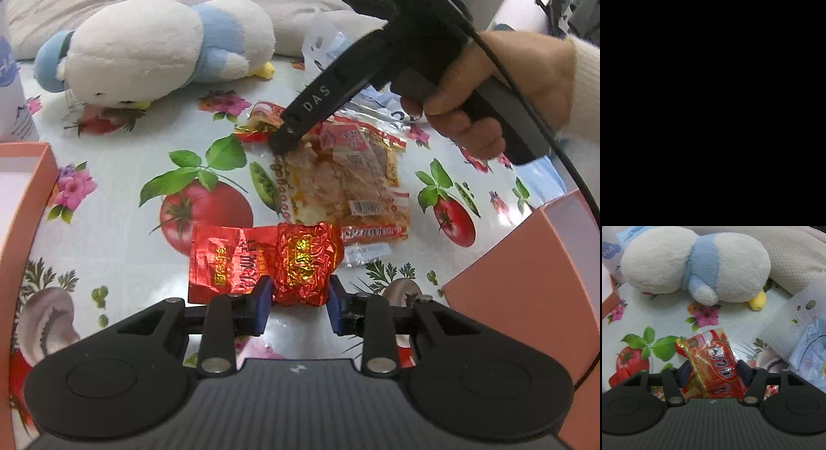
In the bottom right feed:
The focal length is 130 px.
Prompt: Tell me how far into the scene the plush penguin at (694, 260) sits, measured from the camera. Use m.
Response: 0.132m

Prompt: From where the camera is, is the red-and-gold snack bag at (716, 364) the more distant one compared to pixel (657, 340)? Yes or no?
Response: no

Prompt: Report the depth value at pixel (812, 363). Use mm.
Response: 159mm

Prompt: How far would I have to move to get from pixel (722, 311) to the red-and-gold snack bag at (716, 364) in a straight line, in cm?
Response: 10.0cm

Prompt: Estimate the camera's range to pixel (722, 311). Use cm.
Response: 19.8cm

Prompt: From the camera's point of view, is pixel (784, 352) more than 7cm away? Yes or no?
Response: yes

